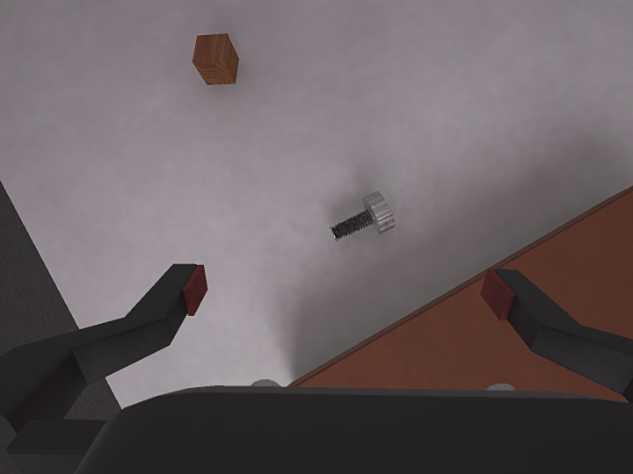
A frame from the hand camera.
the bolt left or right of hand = right
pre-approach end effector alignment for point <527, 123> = 0.124 m to the right, 0.036 m up
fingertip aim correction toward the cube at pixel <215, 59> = 0.081 m to the left, 0.073 m up
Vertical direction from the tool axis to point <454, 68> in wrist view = up
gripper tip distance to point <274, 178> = 0.126 m
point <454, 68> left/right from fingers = 0.084 m to the right
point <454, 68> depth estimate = 0.221 m
